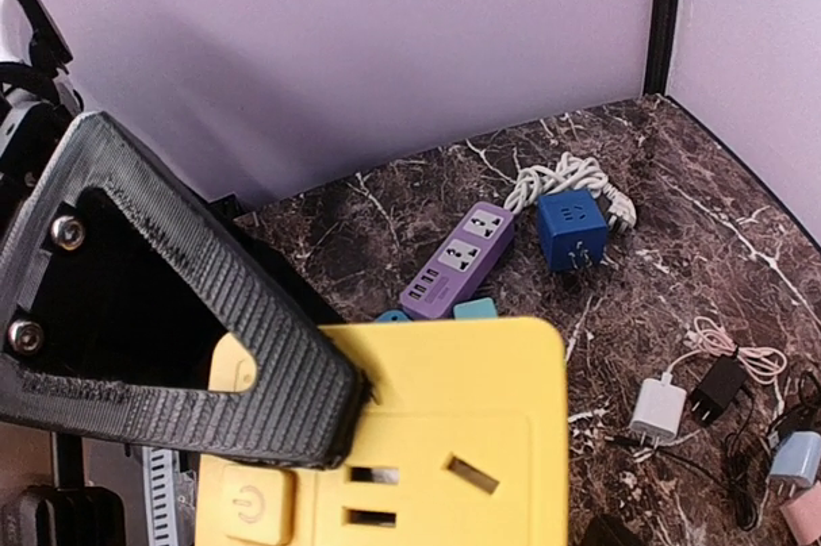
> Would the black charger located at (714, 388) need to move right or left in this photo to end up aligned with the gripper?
left
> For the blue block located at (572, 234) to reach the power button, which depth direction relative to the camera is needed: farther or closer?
closer
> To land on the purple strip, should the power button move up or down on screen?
up
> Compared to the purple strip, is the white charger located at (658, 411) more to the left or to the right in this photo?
right
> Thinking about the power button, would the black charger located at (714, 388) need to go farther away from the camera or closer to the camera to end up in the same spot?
closer
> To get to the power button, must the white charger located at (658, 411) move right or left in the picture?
left
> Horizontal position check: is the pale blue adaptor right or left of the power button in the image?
right
